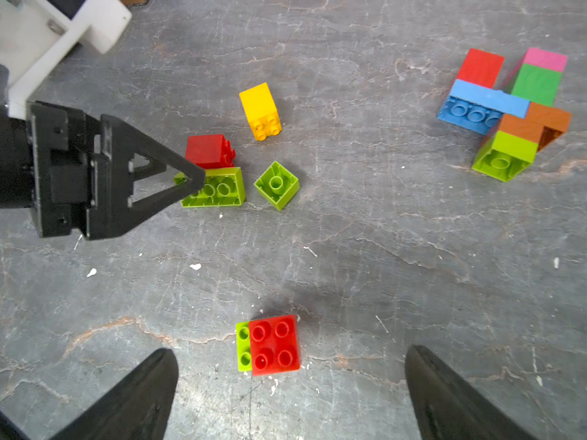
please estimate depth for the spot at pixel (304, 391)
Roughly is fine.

Roughly 0.20 meters from the viewpoint.

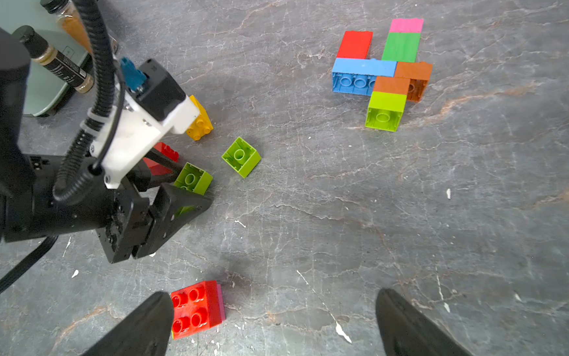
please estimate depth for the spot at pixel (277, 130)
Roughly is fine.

Roughly 0.28 meters from the viewpoint.

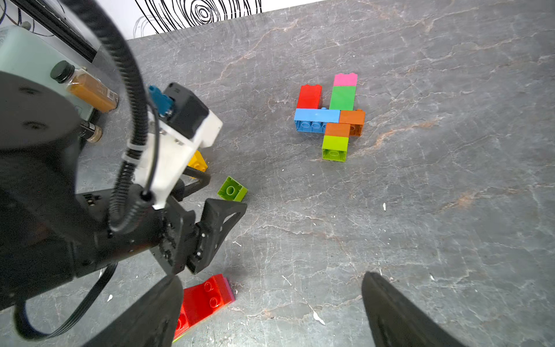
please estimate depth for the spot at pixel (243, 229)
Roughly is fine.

Roughly 0.29 meters from the viewpoint.

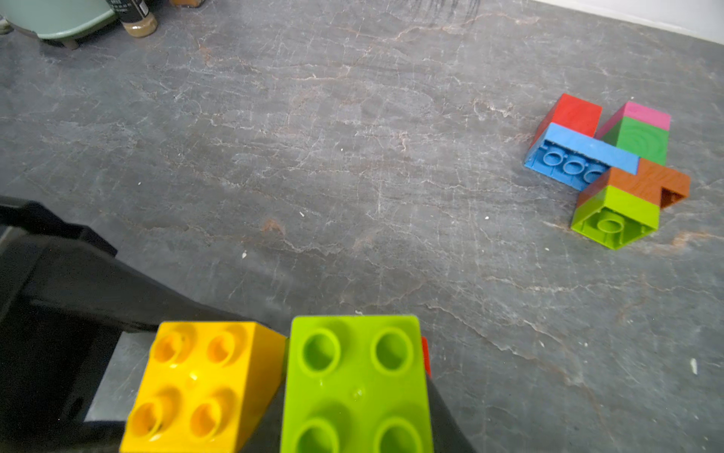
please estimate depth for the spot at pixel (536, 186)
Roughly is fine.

Roughly 0.22 meters from the viewpoint.

